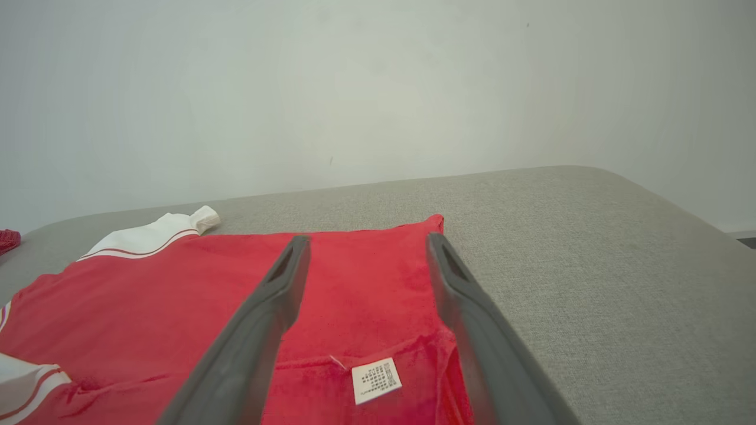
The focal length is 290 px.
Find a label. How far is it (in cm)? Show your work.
Position in the image: (377, 379)
Opposite edges: (353, 387), (397, 371)
Span in pixels = sqrt((397 - 353)**2 + (387 - 371)**2) = 47 px
Real span ~ 2.7 cm
Depth = focal length * real span / span in pixels = 290 * 2.7 / 47 = 16.7 cm
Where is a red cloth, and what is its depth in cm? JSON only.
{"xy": [178, 307], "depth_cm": 23.9}
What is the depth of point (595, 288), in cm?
22.0
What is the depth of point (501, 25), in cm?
48.1
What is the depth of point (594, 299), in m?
0.212
